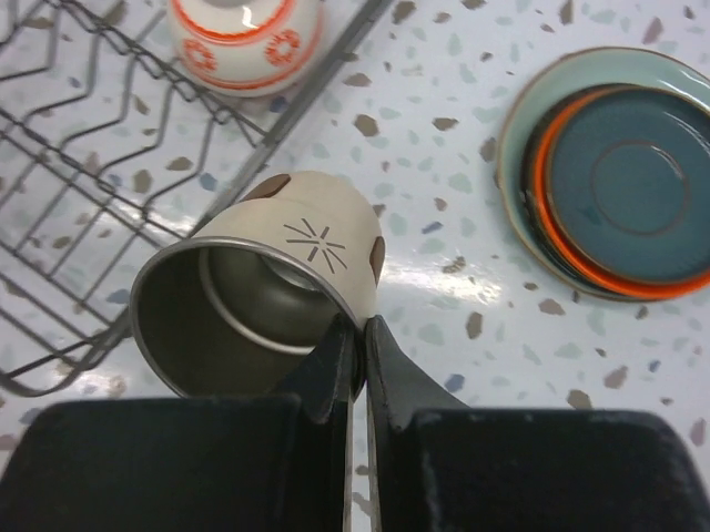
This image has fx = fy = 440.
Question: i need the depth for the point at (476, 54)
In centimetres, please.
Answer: 35.1

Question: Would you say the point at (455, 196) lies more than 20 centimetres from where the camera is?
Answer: yes

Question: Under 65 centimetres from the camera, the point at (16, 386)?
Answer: yes

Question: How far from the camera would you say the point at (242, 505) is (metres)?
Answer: 0.030

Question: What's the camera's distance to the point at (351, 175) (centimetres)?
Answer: 33.7

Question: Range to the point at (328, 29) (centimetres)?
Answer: 34.8

